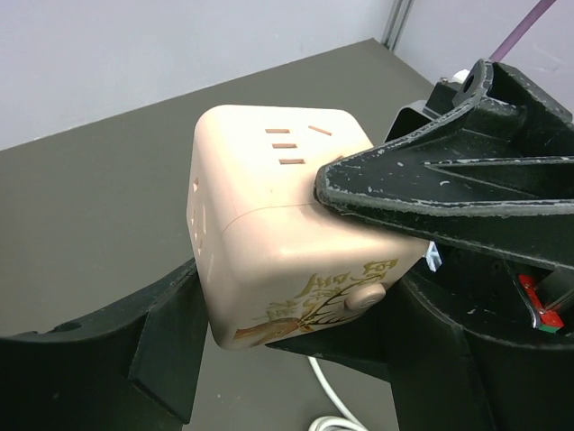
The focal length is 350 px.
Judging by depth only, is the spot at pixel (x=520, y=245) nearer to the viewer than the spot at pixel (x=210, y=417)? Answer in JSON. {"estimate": true}
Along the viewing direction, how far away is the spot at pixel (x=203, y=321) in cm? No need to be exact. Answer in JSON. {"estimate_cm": 12}
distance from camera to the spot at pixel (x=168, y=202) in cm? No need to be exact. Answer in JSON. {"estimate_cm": 51}
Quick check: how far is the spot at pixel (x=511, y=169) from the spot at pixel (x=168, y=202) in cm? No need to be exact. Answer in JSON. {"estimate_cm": 48}
